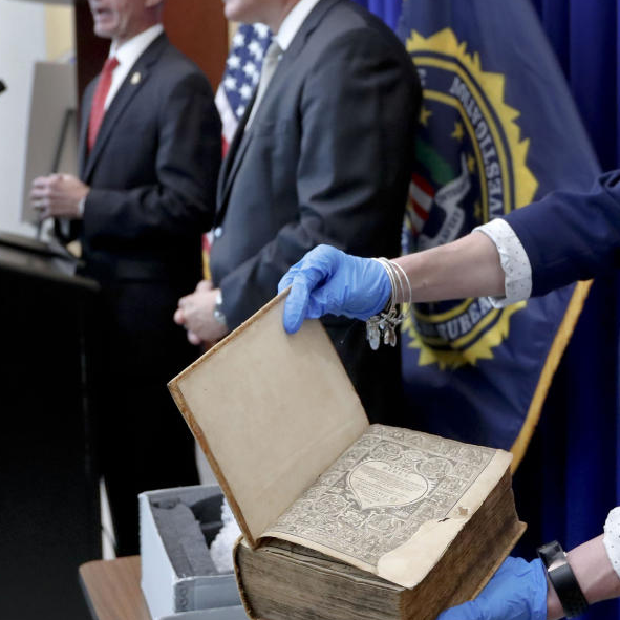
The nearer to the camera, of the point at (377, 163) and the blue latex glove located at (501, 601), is the blue latex glove located at (501, 601).
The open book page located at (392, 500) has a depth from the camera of 1.21 m.
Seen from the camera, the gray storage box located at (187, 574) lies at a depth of 1.52 m.
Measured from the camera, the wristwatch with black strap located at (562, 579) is 1.23 m away.
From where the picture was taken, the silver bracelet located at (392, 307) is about 1.46 m away.
